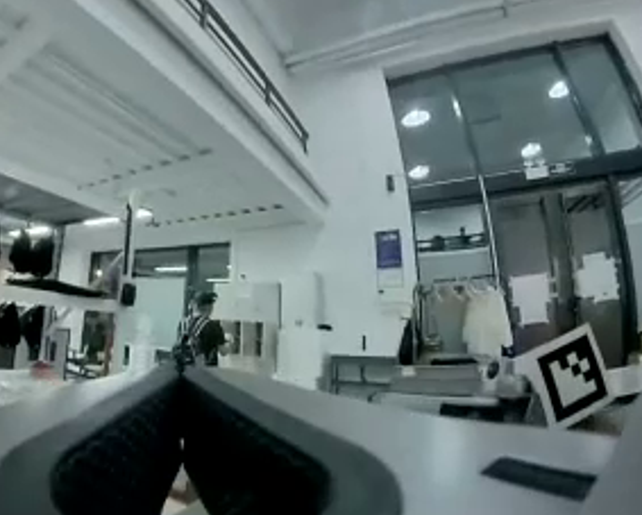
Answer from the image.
Q: Between the point at x=191, y=69 and the point at x=477, y=228, which is at greater depth?
A: The point at x=477, y=228
Q: distance from camera to the point at x=96, y=94?
A: Roughly 1.79 m
Q: The point at x=32, y=51 is how far from the camera?
A: Roughly 1.11 m
